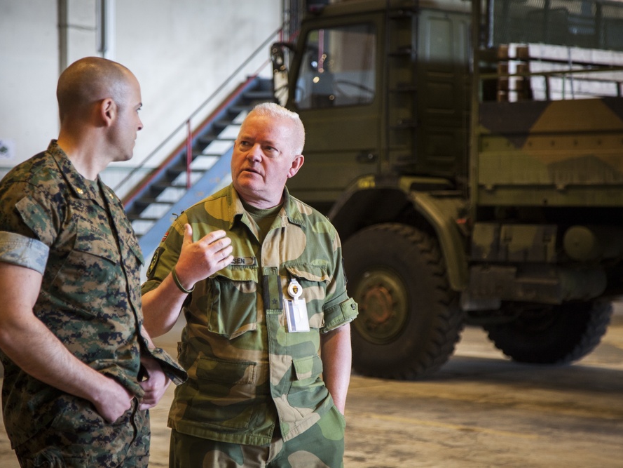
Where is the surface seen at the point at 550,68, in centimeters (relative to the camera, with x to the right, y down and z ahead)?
(173, -119, 719)

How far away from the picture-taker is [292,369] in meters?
2.65

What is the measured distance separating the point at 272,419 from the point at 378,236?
17.4 feet

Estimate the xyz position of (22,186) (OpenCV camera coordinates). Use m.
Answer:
(-0.62, -0.10, 2.13)

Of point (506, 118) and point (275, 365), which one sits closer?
point (275, 365)

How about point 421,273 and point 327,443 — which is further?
point 421,273

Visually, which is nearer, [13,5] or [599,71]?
[599,71]

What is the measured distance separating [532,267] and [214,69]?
800cm

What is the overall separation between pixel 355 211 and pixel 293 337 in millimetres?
5645

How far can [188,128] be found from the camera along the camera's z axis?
42.4ft

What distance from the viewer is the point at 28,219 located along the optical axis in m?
2.08

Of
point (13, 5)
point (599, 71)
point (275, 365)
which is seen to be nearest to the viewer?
point (275, 365)

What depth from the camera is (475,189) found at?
7162mm

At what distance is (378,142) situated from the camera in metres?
7.99

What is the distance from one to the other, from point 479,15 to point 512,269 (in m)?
1.87

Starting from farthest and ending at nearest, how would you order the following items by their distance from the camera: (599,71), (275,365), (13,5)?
(13,5), (599,71), (275,365)

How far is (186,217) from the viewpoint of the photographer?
8.96 ft

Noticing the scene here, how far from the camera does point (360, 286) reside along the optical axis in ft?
25.9

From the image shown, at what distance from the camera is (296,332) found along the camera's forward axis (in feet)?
8.75

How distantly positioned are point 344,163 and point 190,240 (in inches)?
222

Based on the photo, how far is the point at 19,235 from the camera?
2.06 meters

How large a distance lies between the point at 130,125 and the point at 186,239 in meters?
0.41

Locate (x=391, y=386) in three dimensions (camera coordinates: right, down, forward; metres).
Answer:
(0.60, 1.15, 7.48)
